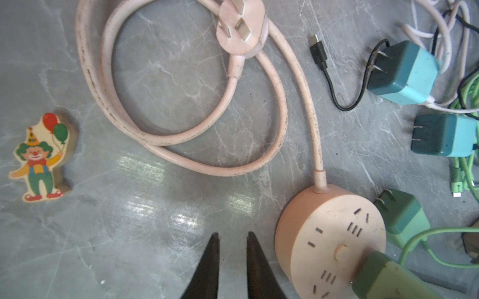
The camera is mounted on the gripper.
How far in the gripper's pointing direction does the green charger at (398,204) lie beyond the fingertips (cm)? 6.4
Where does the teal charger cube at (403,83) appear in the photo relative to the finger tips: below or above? above
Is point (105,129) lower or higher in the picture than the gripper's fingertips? higher
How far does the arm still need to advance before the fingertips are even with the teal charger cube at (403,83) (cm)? 9.4
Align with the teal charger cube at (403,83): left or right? right
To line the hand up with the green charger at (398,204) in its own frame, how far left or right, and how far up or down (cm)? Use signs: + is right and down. 16.9, 3.8
